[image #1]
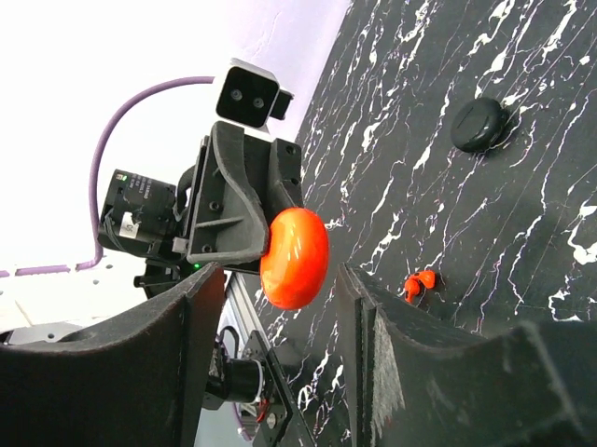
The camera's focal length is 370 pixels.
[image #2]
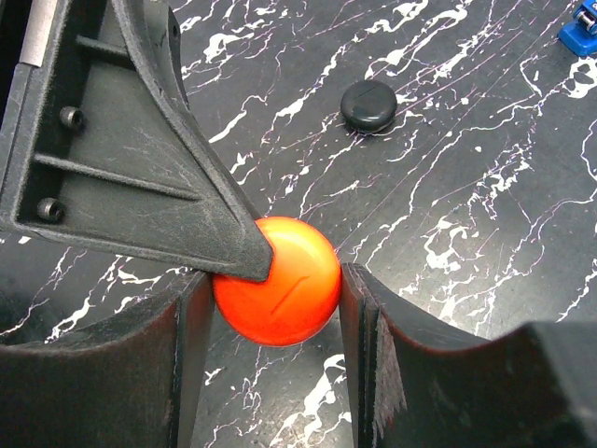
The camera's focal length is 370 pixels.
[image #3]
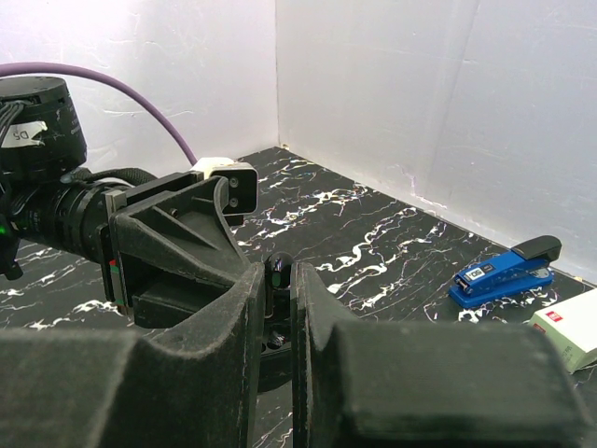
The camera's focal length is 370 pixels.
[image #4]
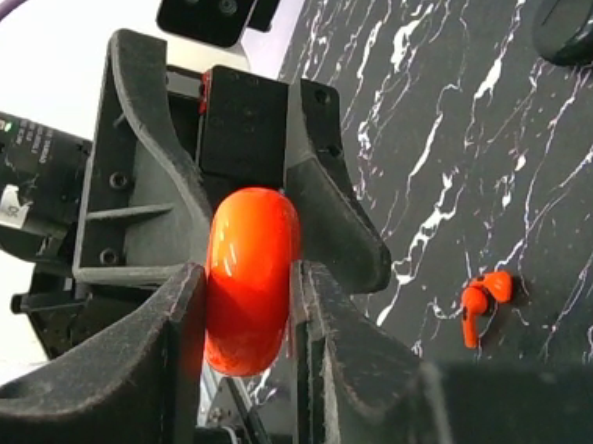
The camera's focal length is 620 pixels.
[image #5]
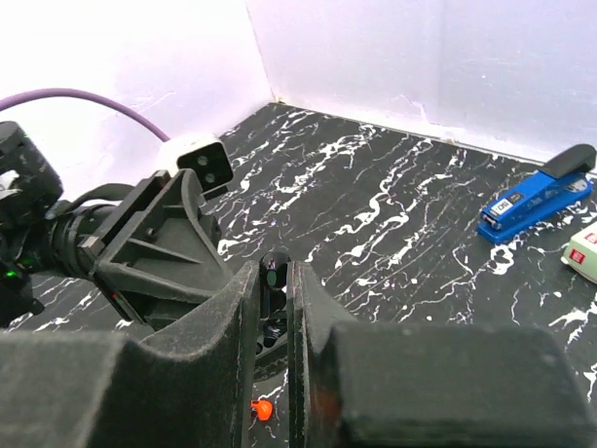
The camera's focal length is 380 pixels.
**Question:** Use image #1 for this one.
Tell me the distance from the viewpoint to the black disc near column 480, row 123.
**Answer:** 0.312 meters

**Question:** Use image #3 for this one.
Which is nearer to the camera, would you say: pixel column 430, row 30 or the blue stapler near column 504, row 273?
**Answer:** the blue stapler near column 504, row 273

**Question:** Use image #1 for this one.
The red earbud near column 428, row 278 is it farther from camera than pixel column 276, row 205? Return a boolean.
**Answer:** true

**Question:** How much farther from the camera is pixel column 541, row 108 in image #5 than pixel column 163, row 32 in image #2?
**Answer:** 0.354 meters

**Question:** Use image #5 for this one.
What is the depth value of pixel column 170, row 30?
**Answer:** 0.665 meters

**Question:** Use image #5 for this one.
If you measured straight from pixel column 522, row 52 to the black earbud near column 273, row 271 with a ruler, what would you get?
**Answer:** 0.511 meters

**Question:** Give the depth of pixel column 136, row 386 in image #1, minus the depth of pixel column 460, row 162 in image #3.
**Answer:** -0.525 meters

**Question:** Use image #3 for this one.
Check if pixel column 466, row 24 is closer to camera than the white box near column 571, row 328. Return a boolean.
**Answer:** false

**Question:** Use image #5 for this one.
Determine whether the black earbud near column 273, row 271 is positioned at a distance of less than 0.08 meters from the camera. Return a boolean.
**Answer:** false

